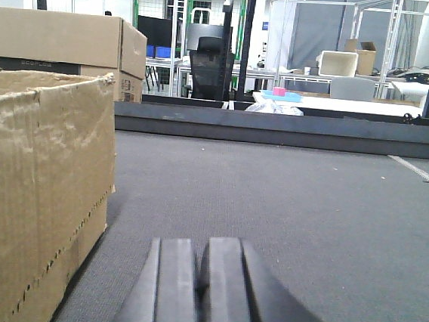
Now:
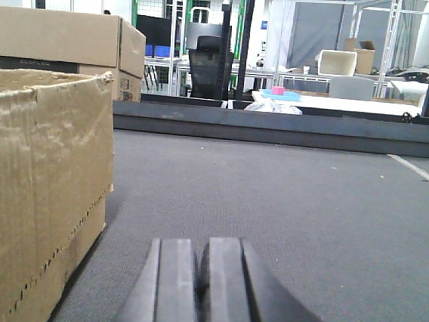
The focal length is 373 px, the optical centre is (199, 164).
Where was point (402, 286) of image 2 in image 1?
[403, 287]
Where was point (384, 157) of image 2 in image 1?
[385, 158]
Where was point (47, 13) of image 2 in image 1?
[49, 14]
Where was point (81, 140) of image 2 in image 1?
[83, 141]
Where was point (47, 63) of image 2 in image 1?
[49, 65]
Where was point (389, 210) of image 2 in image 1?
[390, 211]
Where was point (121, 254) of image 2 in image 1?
[122, 255]
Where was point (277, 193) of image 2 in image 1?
[278, 194]
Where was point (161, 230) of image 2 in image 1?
[162, 231]
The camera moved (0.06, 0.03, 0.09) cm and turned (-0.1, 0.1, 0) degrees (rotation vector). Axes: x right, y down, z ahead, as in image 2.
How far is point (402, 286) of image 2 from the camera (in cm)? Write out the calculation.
Match in image 1: (403, 287)
Lens distortion: small
Corrected for the turn = (403, 287) rotated by (0.1, -0.1, 0) degrees = (402, 286)
Shift in x = 402 - 402 = 0 px, too small to triangulate
Estimated depth ≈ 40.6 cm
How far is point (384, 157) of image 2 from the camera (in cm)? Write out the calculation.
Match in image 1: (385, 158)
Lens distortion: small
Corrected for the turn = (385, 158) rotated by (0.1, -0.1, 0) degrees = (384, 157)
Shift in x = 384 - 384 = 0 px, too small to triangulate
Estimated depth ≈ 91.5 cm
